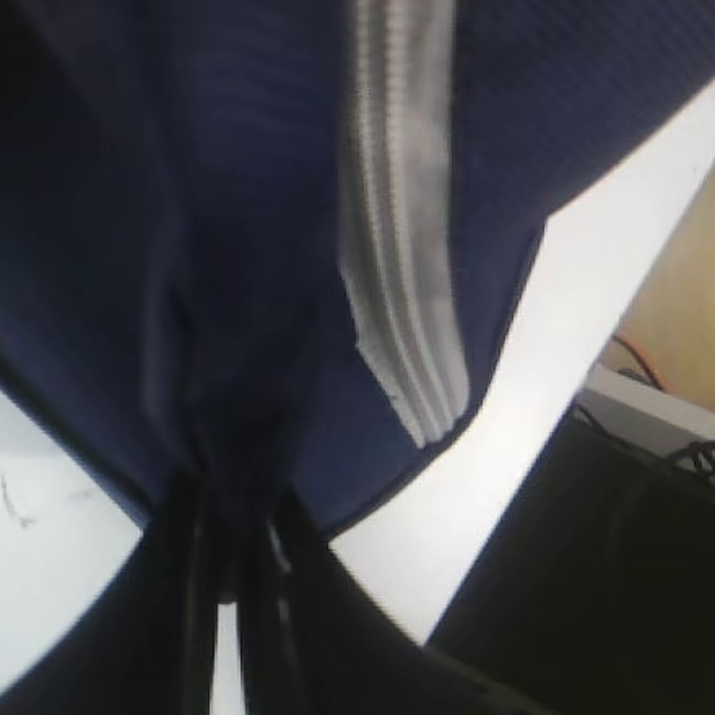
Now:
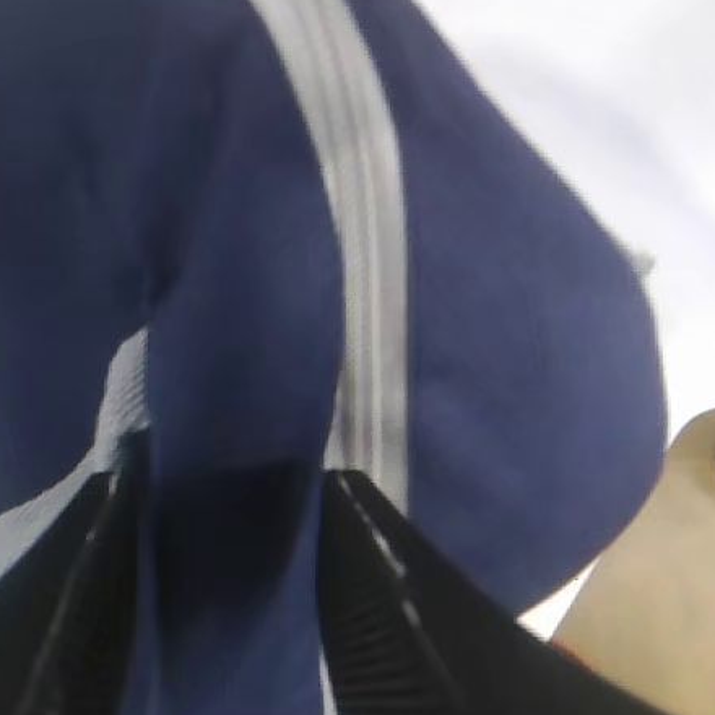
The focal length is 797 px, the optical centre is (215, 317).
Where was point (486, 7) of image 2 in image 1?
out of view
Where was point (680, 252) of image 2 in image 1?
out of view
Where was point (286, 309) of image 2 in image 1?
out of view
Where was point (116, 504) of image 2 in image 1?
on the gripper
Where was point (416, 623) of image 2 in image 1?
on the gripper
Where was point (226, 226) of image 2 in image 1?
out of view
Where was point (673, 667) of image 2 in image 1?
out of view
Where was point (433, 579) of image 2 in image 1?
on the gripper
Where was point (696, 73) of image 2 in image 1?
out of view
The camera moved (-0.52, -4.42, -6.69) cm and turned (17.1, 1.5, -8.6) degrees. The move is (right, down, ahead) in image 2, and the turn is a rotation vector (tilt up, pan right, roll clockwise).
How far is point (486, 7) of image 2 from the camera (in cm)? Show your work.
Same point in image 1: out of view, so can't triangulate
Depth ≈ 46.4 cm
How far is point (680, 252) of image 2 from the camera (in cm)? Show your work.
Same point in image 1: out of view, so can't triangulate
Depth ≈ 44.8 cm
